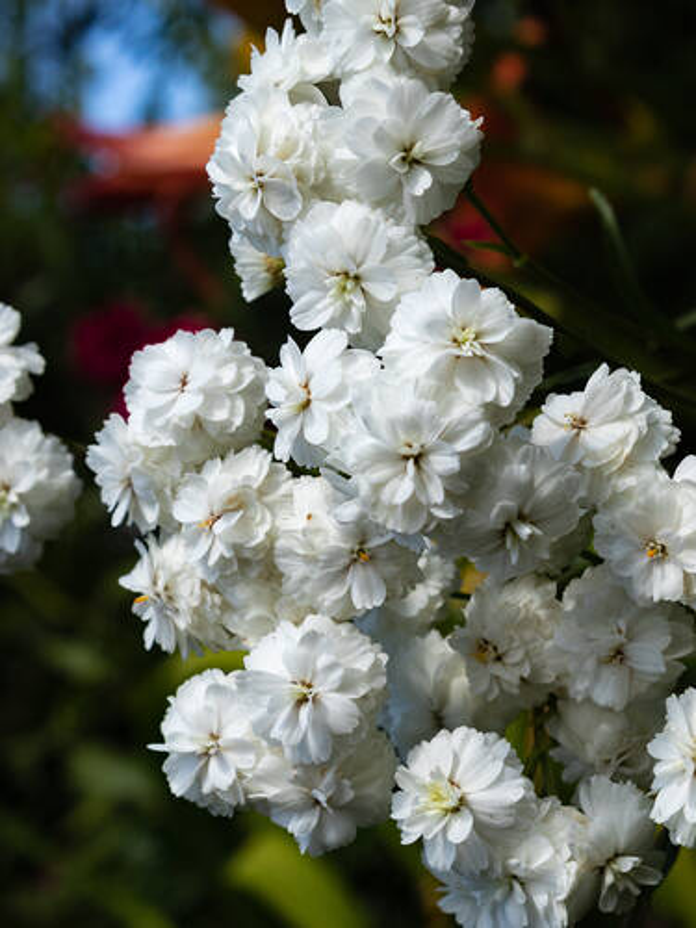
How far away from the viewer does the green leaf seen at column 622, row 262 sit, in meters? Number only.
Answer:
0.227
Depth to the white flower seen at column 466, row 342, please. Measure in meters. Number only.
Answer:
0.174
